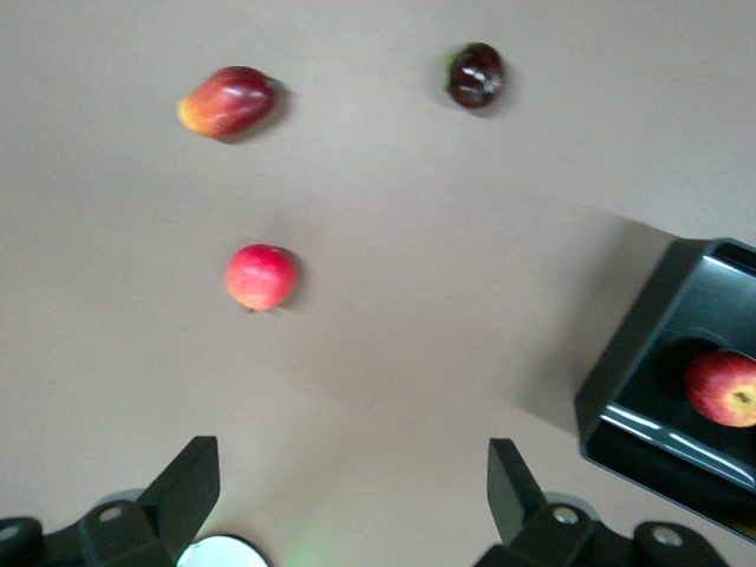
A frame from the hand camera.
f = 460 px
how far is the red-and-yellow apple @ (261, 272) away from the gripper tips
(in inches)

Approximately 16 inches.

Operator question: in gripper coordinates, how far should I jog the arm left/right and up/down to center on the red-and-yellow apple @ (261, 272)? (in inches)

Left by 5 inches / up by 2 inches.

